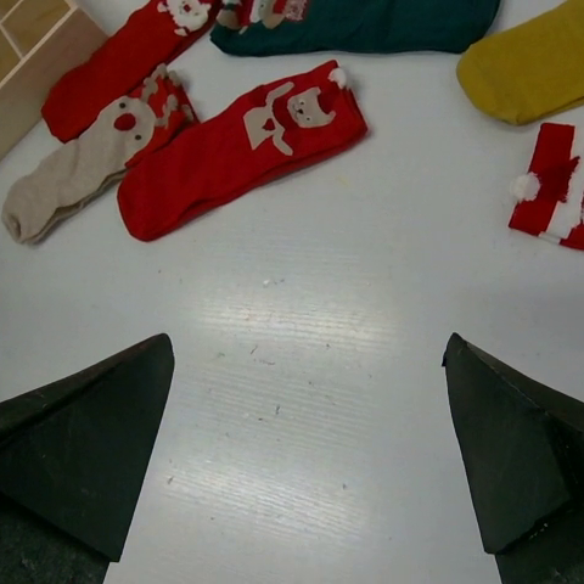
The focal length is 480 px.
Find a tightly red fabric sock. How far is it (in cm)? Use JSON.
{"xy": [293, 122], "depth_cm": 40.2}
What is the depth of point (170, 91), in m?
0.456
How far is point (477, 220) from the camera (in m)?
0.354
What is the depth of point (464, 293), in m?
0.345
